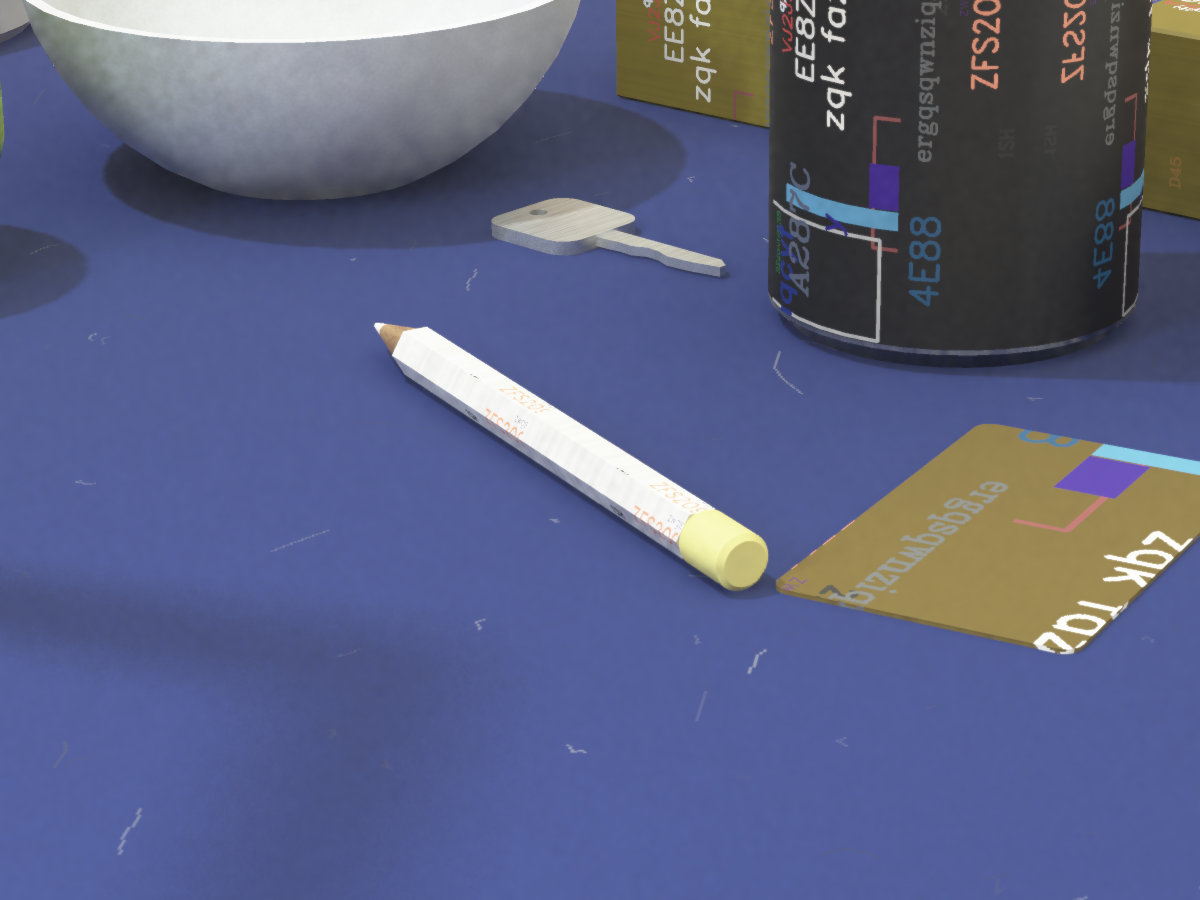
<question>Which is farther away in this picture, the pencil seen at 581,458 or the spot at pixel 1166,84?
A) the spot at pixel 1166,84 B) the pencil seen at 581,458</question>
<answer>A</answer>
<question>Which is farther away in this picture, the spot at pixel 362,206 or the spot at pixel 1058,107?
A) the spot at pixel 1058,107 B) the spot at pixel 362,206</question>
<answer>B</answer>
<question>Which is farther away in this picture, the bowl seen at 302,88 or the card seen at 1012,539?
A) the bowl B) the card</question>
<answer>A</answer>
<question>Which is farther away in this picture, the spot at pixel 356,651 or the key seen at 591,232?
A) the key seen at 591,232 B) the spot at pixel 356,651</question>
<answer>A</answer>
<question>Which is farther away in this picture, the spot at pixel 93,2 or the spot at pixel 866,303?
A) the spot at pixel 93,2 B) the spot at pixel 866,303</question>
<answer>A</answer>
